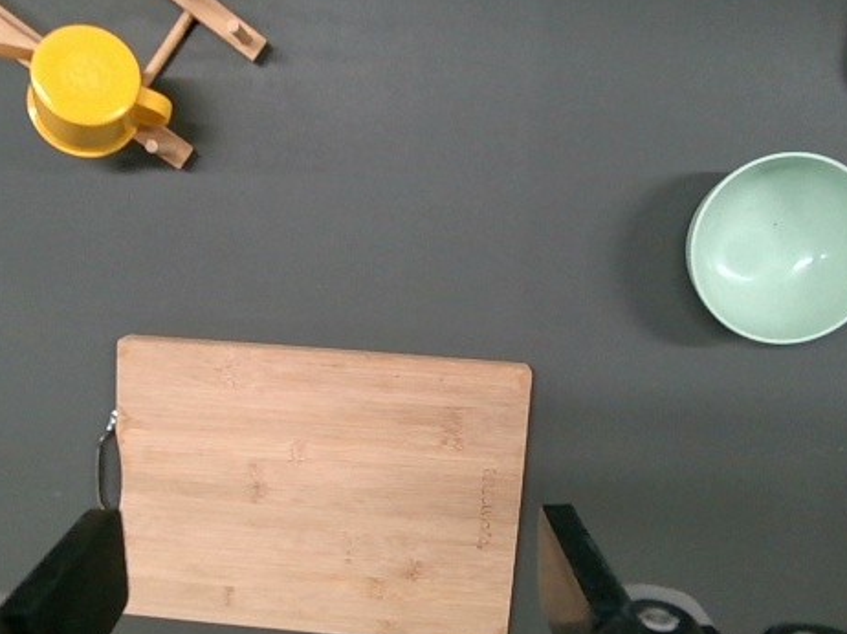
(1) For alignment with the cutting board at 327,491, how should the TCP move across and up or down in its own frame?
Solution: left: 3.3cm; down: 14.0cm
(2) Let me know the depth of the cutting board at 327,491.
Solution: around 57.2cm
